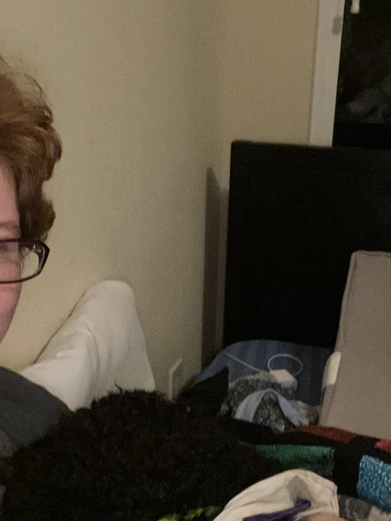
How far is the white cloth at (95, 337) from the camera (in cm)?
111.2
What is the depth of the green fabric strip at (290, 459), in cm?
119.8
